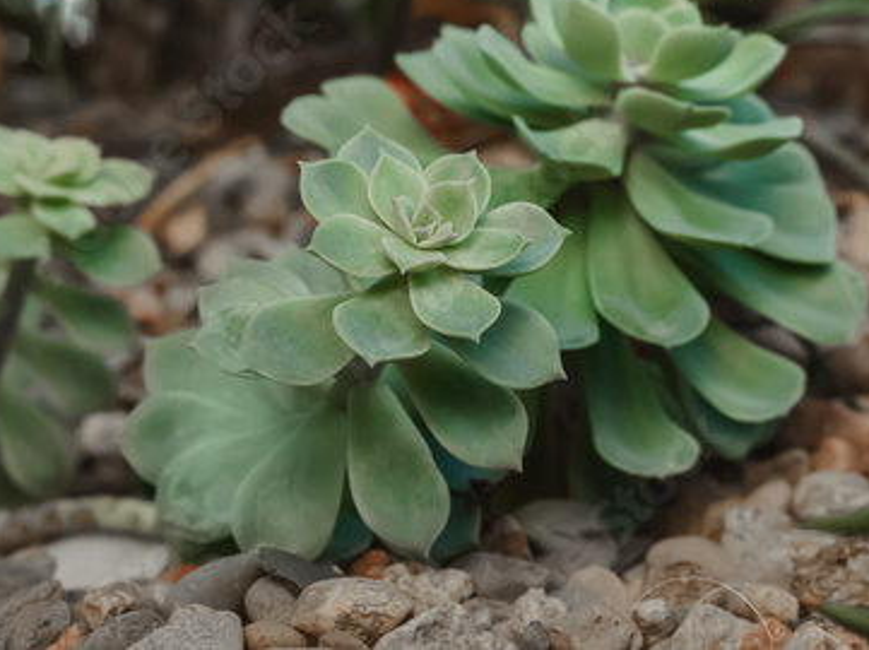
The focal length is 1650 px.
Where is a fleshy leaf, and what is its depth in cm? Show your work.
Position in the image: (393, 473)
Opposite edges: (362, 386), (422, 554)
Size in the image = sqrt((422 - 362)^2 + (554 - 386)^2) = 178 px
Real size: about 6.0 cm
Depth = focal length * real size / size in the image = 1650 * 6.0 / 178 = 55.6 cm
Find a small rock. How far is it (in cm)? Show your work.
Position in the image: (350, 607)
Opposite edges: (292, 610), (412, 605)
Size in the image = sqrt((412 - 292)^2 + (610 - 605)^2) = 120 px
Real size: about 3.8 cm
Depth = focal length * real size / size in the image = 1650 * 3.8 / 120 = 52.2 cm
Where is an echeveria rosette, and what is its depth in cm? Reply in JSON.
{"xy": [660, 196], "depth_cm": 62.8}
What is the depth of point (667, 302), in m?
0.604
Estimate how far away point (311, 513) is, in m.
0.565
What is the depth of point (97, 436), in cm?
72.6
